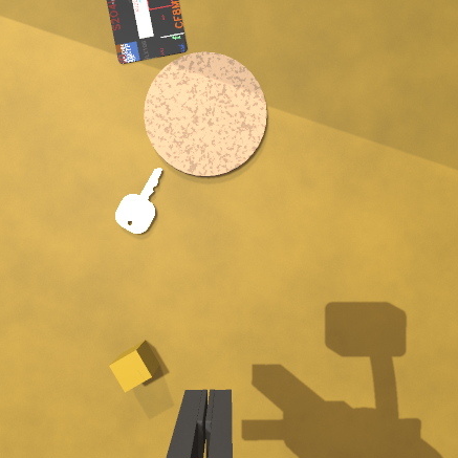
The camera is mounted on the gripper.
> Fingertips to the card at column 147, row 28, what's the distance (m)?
0.262
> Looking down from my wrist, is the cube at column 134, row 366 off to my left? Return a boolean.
True
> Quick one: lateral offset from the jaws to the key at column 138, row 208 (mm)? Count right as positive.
-60
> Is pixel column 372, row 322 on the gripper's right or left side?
right
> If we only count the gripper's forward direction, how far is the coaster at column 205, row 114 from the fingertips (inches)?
3.9
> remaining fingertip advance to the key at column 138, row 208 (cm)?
9.6
